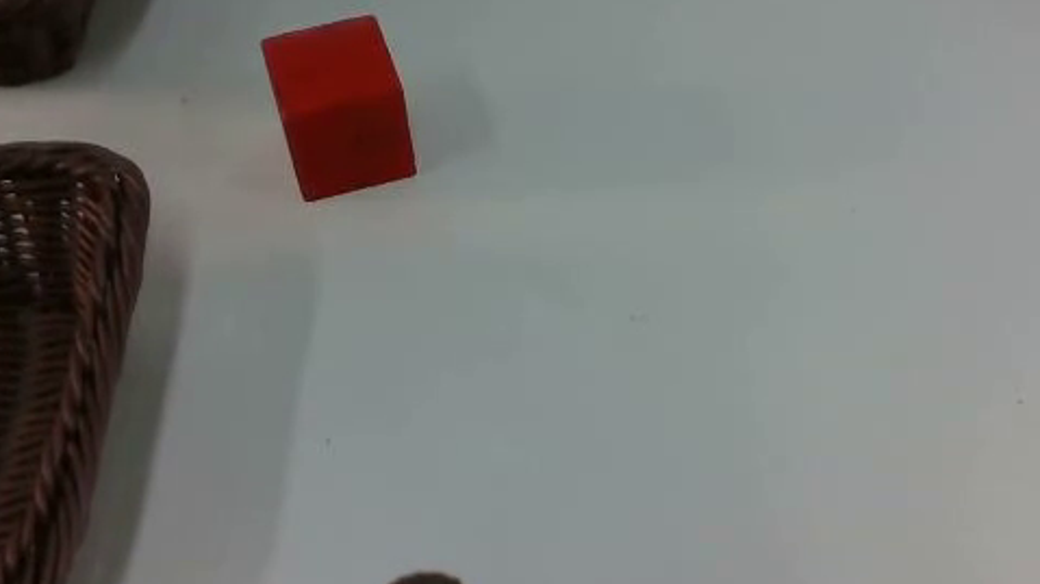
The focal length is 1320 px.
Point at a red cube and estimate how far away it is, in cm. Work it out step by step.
Position in the image: (339, 107)
Endpoints: (321, 27), (363, 187)
Size in the image = √((363 − 321)² + (187 − 27)²) = 165 px
True size ≈ 6.6 cm
Depth = focal length × true size / size in the image = 1320 × 6.6 / 165 = 52.8 cm
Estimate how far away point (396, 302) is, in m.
0.509
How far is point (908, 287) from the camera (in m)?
0.499
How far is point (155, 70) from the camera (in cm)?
60.6
